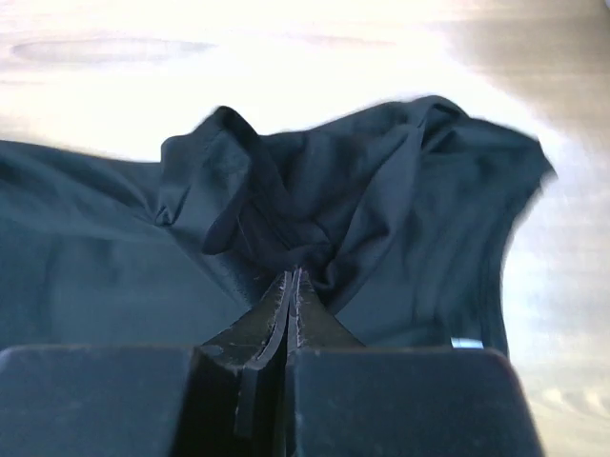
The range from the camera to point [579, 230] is 8 in.
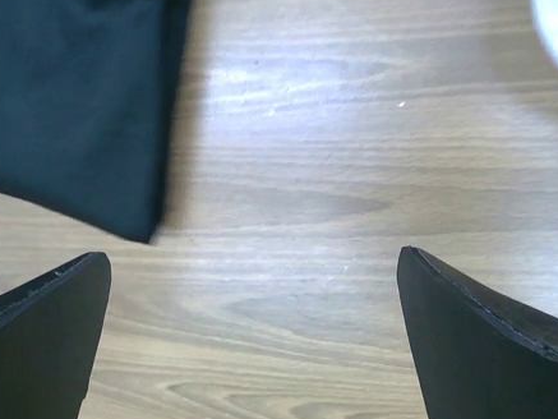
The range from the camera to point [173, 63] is 12 in.
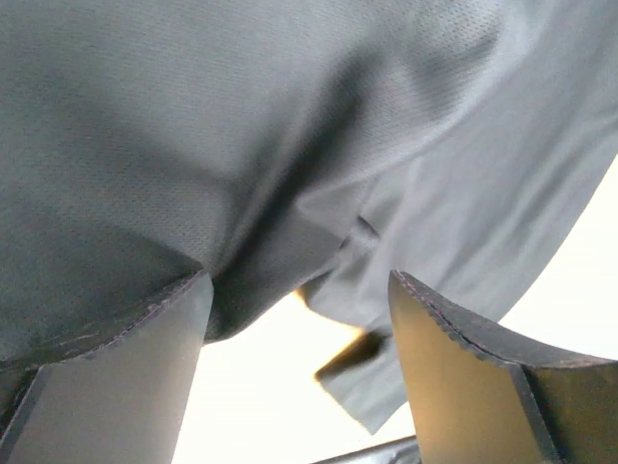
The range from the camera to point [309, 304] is 8 in.
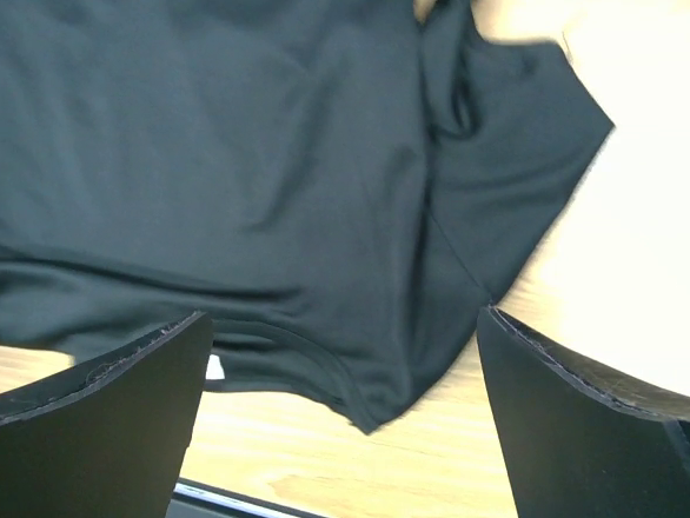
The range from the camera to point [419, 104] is 10 in.
